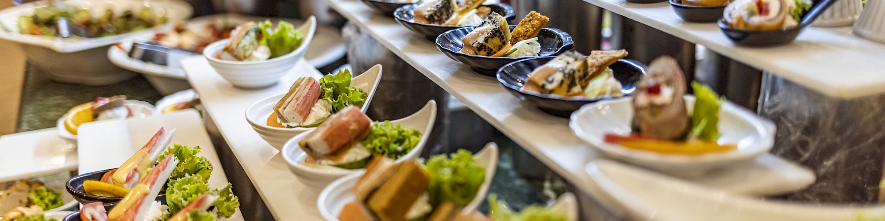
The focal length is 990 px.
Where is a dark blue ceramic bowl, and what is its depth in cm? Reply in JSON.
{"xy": [563, 102], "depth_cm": 68.7}
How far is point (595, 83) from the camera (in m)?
0.72
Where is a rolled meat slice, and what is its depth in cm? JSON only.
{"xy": [661, 101], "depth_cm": 60.7}
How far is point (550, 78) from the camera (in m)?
0.70
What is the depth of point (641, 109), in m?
0.61
